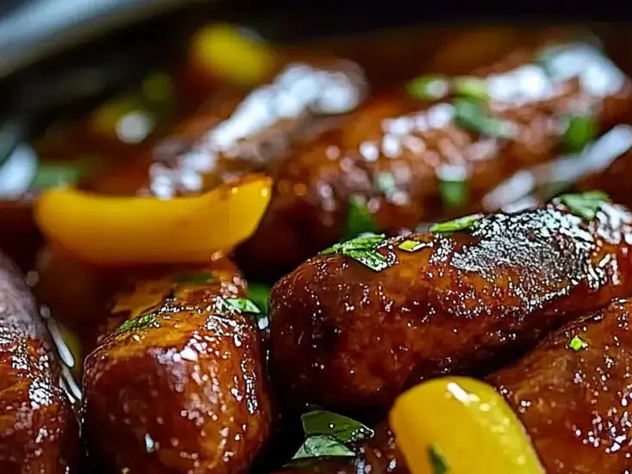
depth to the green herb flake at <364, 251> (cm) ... 35.5
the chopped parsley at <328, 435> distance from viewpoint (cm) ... 35.0
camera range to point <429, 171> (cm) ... 42.3
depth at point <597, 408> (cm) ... 34.2
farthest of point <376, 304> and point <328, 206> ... point <328, 206>
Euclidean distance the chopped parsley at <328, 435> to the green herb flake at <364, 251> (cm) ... 3.3
